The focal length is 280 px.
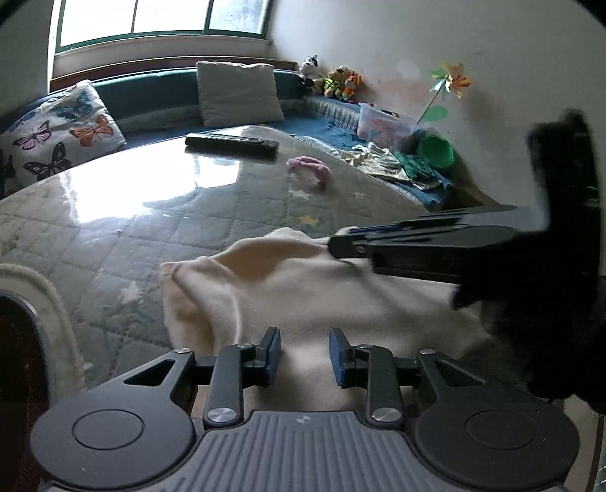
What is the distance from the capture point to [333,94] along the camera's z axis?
1.911m

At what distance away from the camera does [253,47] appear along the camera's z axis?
6.997ft

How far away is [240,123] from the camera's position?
1.641 metres

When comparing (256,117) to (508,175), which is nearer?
(508,175)

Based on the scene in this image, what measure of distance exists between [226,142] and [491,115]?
5.448 feet

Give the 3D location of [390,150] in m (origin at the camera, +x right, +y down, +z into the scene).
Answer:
(0.534, -0.728, 1.598)

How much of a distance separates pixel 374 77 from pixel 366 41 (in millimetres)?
327

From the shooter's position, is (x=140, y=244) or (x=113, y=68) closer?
(x=140, y=244)

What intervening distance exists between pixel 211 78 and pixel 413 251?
1871mm

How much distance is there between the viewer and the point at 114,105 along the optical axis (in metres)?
1.144

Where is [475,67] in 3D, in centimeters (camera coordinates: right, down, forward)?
(104.4, -122.1, 116.2)

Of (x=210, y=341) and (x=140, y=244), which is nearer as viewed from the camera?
(x=210, y=341)

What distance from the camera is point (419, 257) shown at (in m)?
0.150

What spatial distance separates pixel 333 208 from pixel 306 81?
212.9 cm

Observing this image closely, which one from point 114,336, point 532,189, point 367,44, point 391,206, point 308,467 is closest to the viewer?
point 308,467

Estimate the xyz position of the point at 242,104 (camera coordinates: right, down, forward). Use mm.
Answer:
(-417, -1075, 1612)

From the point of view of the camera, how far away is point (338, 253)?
22.3 cm

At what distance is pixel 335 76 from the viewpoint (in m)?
1.851

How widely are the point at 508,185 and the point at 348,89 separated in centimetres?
135.5

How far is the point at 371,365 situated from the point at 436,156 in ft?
5.954

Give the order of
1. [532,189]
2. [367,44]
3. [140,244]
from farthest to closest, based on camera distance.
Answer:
[367,44] → [532,189] → [140,244]

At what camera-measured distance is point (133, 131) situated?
132.0 centimetres

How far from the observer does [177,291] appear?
7.31 inches
